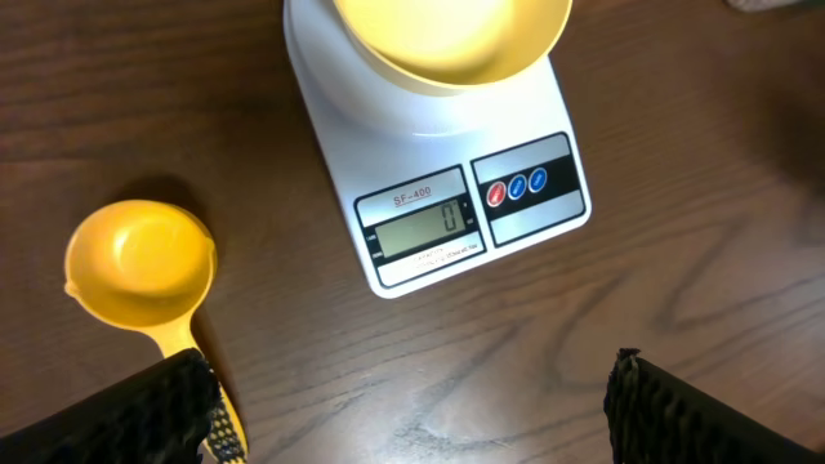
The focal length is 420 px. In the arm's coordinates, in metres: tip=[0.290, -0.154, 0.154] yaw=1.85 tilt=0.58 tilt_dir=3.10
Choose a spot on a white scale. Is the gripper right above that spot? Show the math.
White scale: at (426, 154)
Going straight down, the gripper lands at: (359, 309)
Gap right in the image: about 0.033 m
Gap up in the image: about 0.091 m
Image right, in the arm's axes = (cos(yaw), sin(yaw)) = (cos(1.85), sin(1.85)) = (-0.276, 0.961)
Image up, in the arm's axes = (-sin(yaw), cos(yaw)) = (-0.961, -0.276)
Move = gap right * image right + gap up * image up = 0.033 * (-0.276, 0.961) + 0.091 * (-0.961, -0.276) = (-0.097, 0.007) m
Goal = tip + move = (0.290, -0.154) + (-0.097, 0.007) = (0.193, -0.147) m
Distance to move = sqrt((-0.097)^2 + 0.007^2) = 0.097 m
Lined up (within 0.02 m)? 0.097 >= 0.02, so no
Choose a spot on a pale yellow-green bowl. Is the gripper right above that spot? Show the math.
Pale yellow-green bowl: at (450, 38)
Going straight down, the gripper lands at: (359, 309)
Gap right in the image: about 0.043 m
Gap up in the image: about 0.152 m
Image right, in the arm's axes = (cos(yaw), sin(yaw)) = (cos(1.85), sin(1.85)) = (-0.276, 0.961)
Image up, in the arm's axes = (-sin(yaw), cos(yaw)) = (-0.961, -0.276)
Move = gap right * image right + gap up * image up = 0.043 * (-0.276, 0.961) + 0.152 * (-0.961, -0.276) = (-0.158, -0.001) m
Goal = tip + move = (0.290, -0.154) + (-0.158, -0.001) = (0.132, -0.155) m
Distance to move = sqrt((-0.158)^2 + (-0.001)^2) = 0.158 m
Lined up (within 0.02 m)? 0.158 >= 0.02, so no
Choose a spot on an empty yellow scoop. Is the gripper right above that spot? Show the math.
Empty yellow scoop: at (139, 262)
Going straight down, the gripper lands at: (359, 309)
Gap right in the image: about -0.120 m
Gap up in the image: about 0.027 m
Image right, in the arm's axes = (cos(yaw), sin(yaw)) = (cos(1.85), sin(1.85)) = (-0.276, 0.961)
Image up, in the arm's axes = (-sin(yaw), cos(yaw)) = (-0.961, -0.276)
Move = gap right * image right + gap up * image up = -0.120 * (-0.276, 0.961) + 0.027 * (-0.961, -0.276) = (0.007, -0.123) m
Goal = tip + move = (0.290, -0.154) + (0.007, -0.123) = (0.297, -0.277) m
Distance to move = sqrt(0.007^2 + (-0.123)^2) = 0.123 m
Lined up (within 0.02 m)? 0.123 >= 0.02, so no
